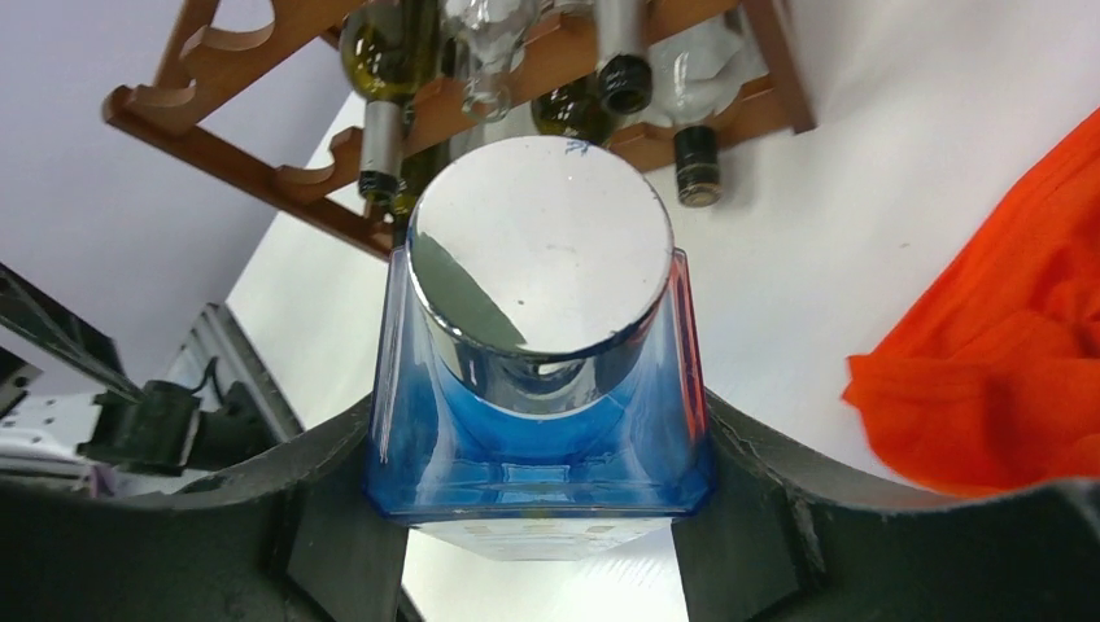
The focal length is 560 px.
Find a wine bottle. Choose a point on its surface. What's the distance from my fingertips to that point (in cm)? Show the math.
Where the fingertips would meet: pixel (541, 376), depth ≈ 15.0 cm
Wine bottle: pixel (624, 70), depth ≈ 27.5 cm
Ahead = object depth - fingertip depth = 27.5 - 15.0 = 12.5 cm
Right of the fingertips ≈ 4.0 cm
Down from the fingertips ≈ -13.6 cm
Straight-line distance = sqrt(ahead^2 + right^2 + down^2) = sqrt(12.5^2 + 4.0^2 + (-13.6)^2) = 18.9 cm
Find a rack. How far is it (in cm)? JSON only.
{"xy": [215, 58], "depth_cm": 34.9}
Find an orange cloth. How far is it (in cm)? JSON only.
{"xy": [972, 391], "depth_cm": 23.9}
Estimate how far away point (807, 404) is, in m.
0.32
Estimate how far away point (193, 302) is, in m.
0.83
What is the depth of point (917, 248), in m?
0.31
